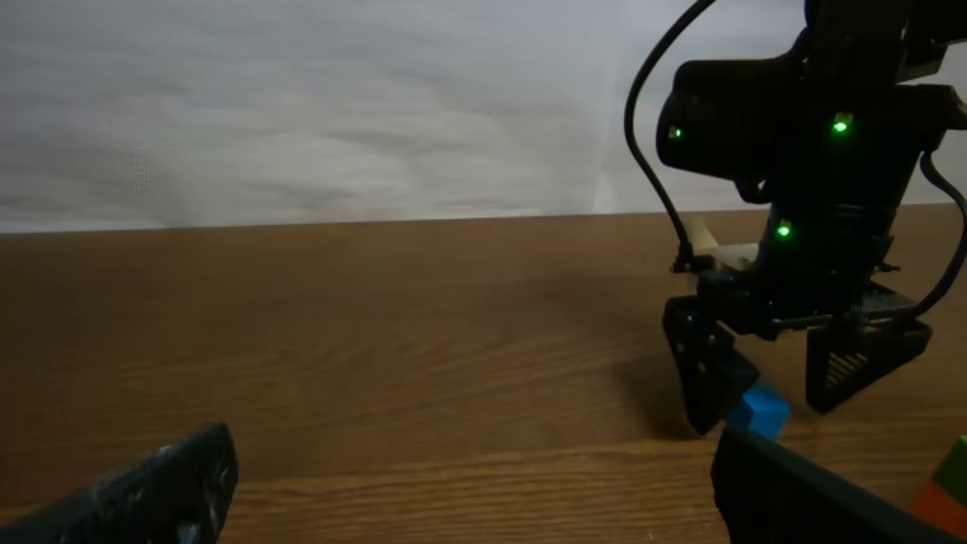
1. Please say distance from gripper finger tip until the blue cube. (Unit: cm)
29.6 cm
